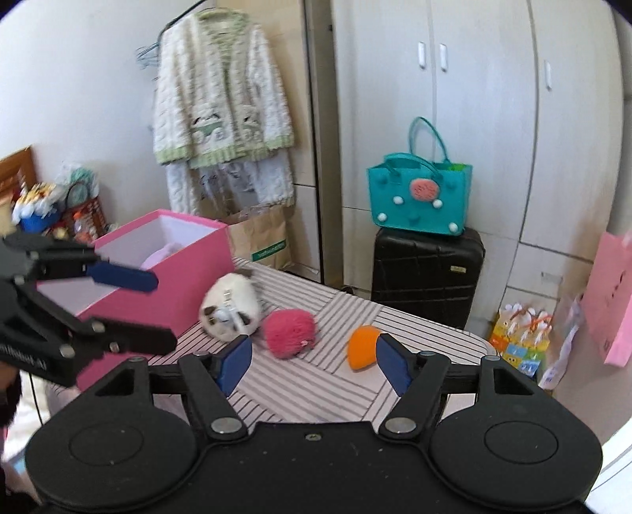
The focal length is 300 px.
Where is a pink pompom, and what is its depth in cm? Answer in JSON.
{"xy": [288, 331], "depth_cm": 31.1}
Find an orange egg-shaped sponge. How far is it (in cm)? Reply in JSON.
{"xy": [360, 352], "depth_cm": 28.8}
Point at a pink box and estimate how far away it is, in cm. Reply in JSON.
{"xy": [187, 273], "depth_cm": 33.7}
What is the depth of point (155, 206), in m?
1.403
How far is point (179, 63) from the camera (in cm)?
71.6
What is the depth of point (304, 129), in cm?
112.9
